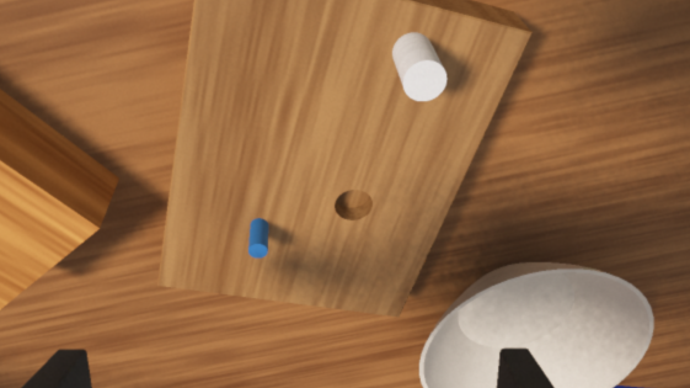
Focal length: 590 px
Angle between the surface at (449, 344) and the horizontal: 48 degrees
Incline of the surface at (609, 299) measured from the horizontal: 50 degrees
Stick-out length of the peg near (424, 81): 2 cm
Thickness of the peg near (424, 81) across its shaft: 1 cm
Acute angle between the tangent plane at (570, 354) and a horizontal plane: 49 degrees
